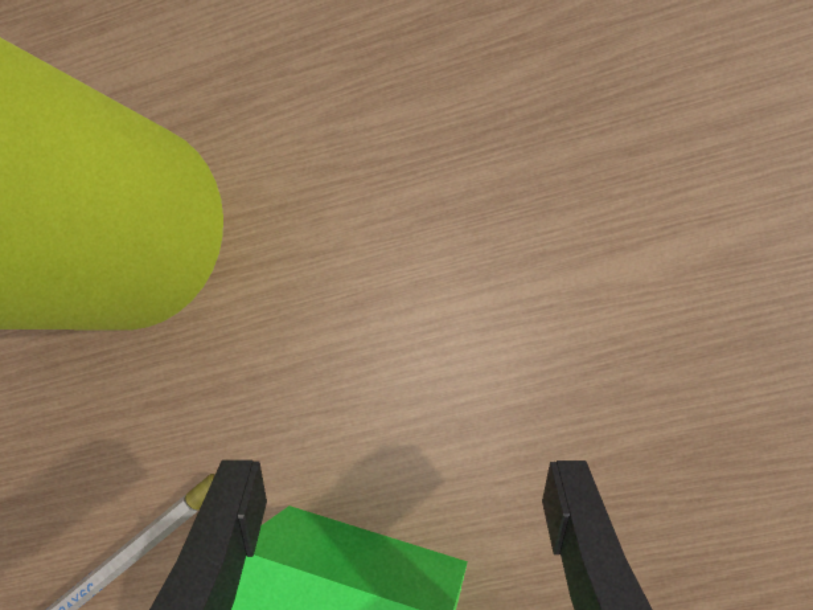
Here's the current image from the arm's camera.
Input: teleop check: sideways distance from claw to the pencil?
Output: Left by 0.098 meters
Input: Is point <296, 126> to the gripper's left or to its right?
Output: Left
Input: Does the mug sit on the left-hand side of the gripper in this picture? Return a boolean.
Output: True
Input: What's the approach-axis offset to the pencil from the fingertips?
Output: 0.024 meters
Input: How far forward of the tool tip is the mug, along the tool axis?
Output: 0.021 meters
